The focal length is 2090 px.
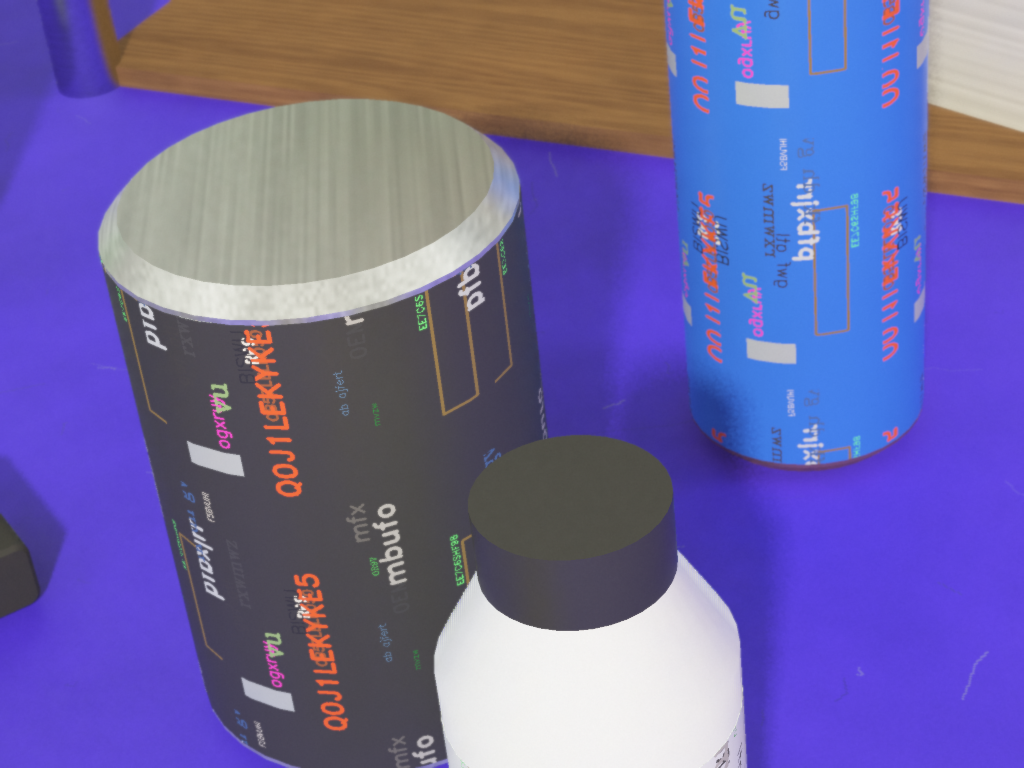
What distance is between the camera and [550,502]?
30.3 cm

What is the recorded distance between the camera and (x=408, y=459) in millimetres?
354

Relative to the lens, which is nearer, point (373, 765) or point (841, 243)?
point (373, 765)

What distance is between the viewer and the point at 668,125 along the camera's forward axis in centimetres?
59.0

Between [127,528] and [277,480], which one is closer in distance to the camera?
[277,480]

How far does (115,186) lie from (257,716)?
256 millimetres

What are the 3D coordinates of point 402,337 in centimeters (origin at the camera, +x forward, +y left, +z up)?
(34.1, 1.8, 0.8)

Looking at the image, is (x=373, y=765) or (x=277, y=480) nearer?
(x=277, y=480)

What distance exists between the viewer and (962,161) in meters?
0.557

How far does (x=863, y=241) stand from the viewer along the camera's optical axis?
1.401 ft

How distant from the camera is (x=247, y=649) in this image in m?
0.382

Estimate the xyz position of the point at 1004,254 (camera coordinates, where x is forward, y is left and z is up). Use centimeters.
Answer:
(52.9, -12.5, 3.3)

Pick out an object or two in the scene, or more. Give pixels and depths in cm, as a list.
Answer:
- can (325, 404): 34.4 cm

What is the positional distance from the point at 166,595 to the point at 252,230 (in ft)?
0.409

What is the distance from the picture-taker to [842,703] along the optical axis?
0.401 metres

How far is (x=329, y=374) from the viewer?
1.118 ft

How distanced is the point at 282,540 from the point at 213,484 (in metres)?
0.015

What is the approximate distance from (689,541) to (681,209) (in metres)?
0.071
